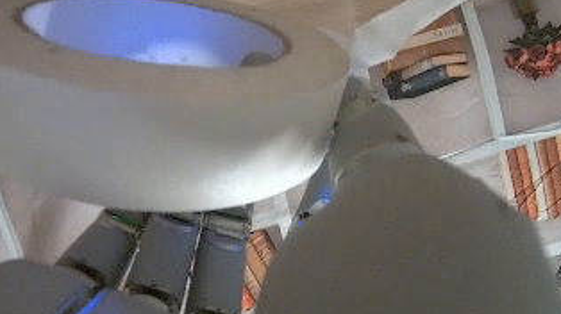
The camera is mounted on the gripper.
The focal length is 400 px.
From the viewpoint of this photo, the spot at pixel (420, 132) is 23.2 inches away.
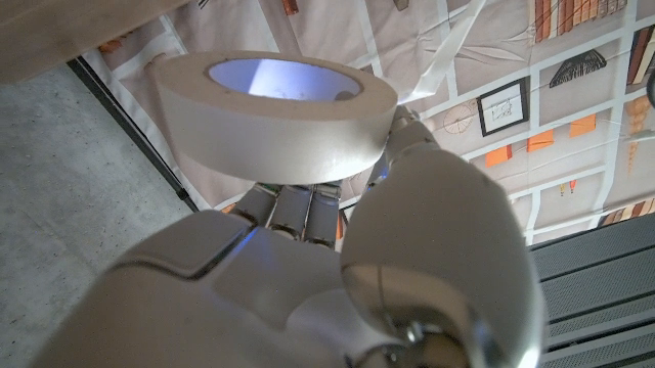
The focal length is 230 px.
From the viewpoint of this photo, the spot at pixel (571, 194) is 25.0 inches away.
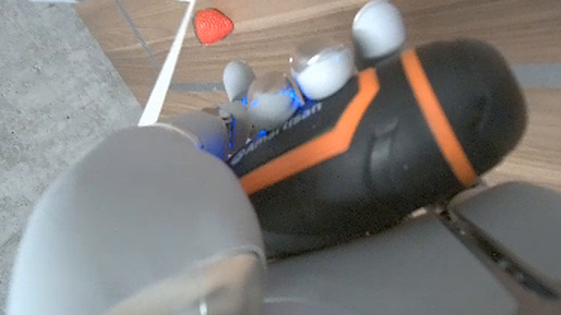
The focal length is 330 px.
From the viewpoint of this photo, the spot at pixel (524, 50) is 10.0 inches away.
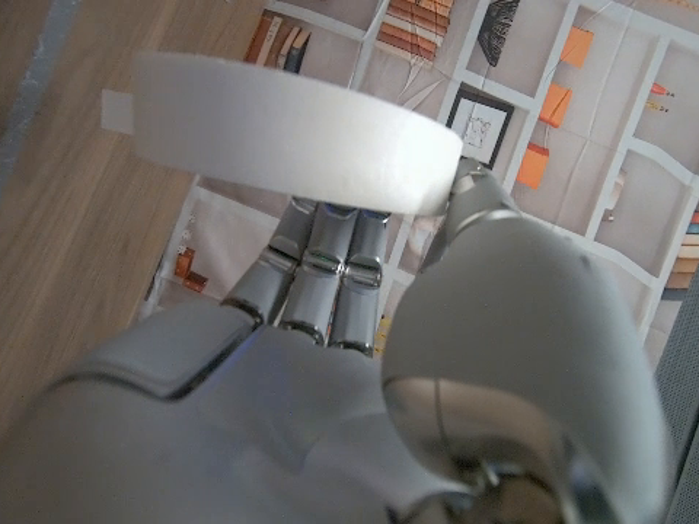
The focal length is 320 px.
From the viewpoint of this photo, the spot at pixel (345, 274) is 4.8 inches away.
